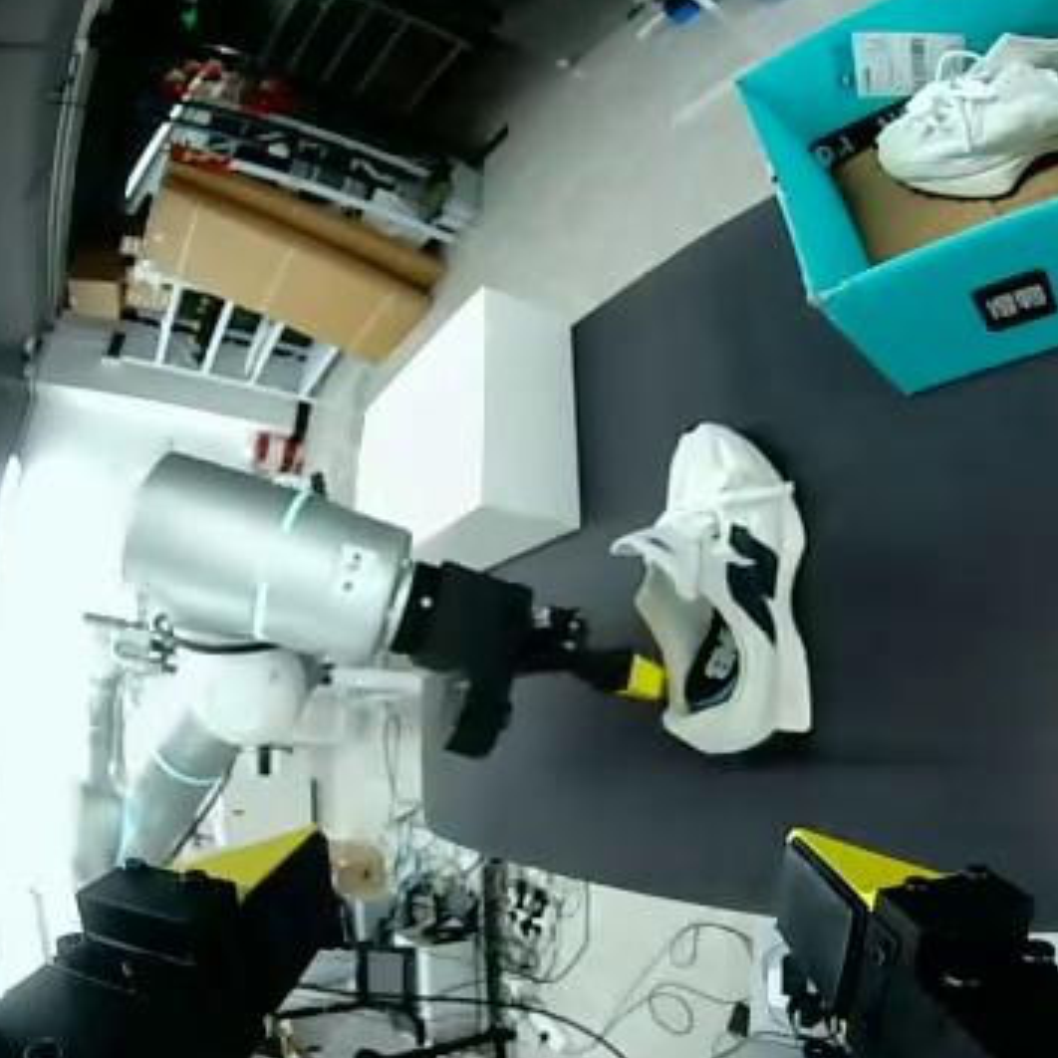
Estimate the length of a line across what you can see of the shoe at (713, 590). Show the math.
True span ≈ 13.8 cm
Edge pixels: (640, 611), (798, 566)
Apparent span = √((798 - 640)² + (611 - 566)²) = 164 px
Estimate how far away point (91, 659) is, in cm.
138.1
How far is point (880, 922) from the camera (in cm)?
7.4
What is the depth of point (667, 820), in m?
0.585
